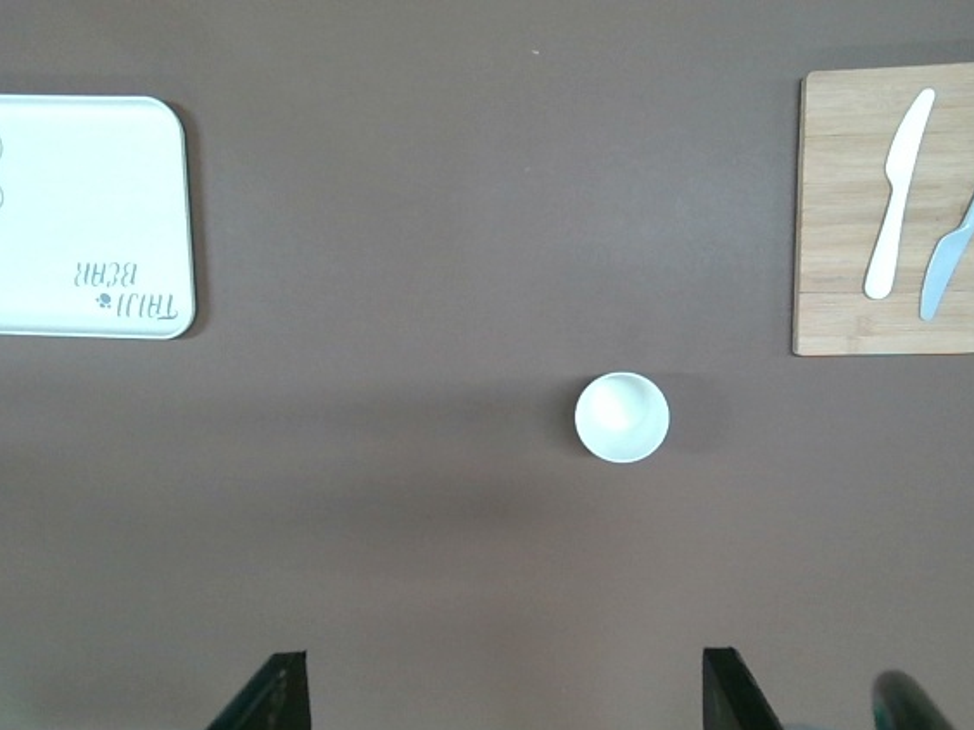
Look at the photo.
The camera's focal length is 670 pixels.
Query: Range to the white cup seen at (620,406)?
Result: I'd estimate 24.4 inches.
Query: Width of the white cup seen at (620,406) greater than 2 inches? Return a boolean.
Result: true
